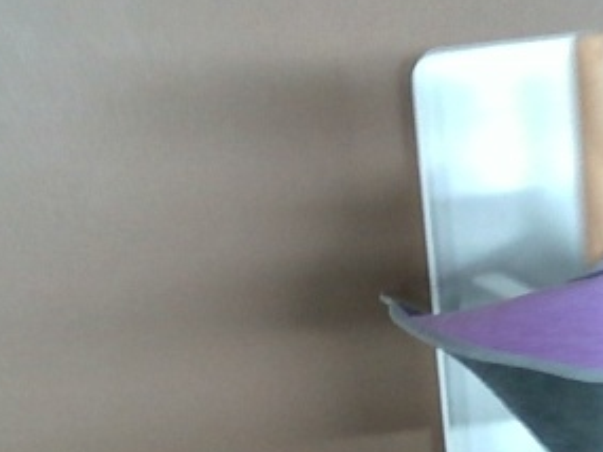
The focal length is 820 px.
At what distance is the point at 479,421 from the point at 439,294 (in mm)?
78

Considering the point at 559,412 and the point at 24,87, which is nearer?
the point at 559,412

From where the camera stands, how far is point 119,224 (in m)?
0.42

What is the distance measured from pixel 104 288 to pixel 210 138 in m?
0.09

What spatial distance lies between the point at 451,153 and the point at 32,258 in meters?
0.22

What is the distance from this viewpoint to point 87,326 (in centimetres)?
42.4

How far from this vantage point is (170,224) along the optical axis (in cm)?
42.2

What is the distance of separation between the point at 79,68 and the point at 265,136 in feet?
0.31

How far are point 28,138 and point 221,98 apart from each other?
9.4cm

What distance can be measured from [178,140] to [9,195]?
0.281 feet

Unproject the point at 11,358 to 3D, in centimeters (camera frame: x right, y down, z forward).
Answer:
(-14.6, 6.7, 42.2)

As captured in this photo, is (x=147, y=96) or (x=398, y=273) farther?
(x=398, y=273)

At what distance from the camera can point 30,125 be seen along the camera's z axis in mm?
406

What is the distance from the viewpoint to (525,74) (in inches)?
16.85

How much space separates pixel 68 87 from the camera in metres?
0.41

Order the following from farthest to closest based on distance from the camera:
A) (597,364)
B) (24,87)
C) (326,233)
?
(326,233)
(24,87)
(597,364)

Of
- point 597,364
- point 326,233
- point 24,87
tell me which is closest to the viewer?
point 597,364

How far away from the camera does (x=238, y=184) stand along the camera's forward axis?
0.42m

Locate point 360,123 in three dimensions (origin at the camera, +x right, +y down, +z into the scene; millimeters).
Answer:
(31, -52, 425)

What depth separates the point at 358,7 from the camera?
41.6 centimetres

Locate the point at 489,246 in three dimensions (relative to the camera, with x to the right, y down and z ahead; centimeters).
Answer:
(10.3, 1.1, 44.1)

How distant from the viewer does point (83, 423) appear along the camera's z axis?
0.43 m
